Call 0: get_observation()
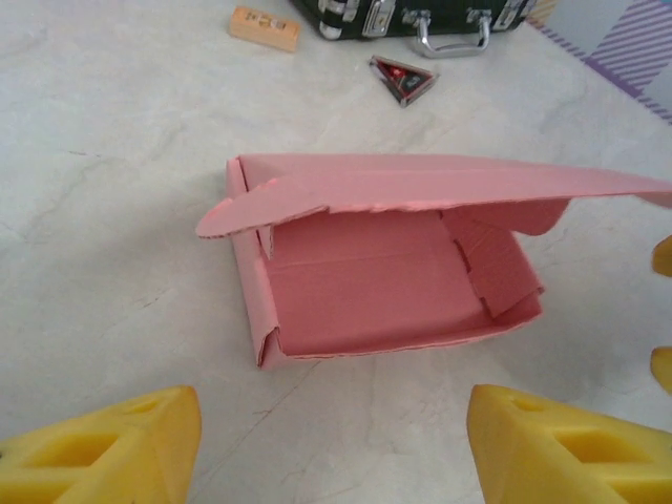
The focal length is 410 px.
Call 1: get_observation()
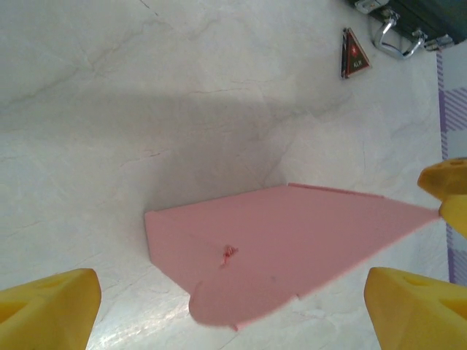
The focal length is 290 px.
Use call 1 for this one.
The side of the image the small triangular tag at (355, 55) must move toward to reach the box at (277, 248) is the left.
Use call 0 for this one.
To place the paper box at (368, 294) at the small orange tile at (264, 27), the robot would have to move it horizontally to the left in the image.
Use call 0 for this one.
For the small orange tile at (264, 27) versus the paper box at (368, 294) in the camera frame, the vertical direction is up.
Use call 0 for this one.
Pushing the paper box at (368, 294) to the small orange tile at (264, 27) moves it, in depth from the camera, farther
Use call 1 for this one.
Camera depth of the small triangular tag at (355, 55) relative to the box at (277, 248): farther.
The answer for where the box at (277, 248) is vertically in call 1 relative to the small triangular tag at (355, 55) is down.
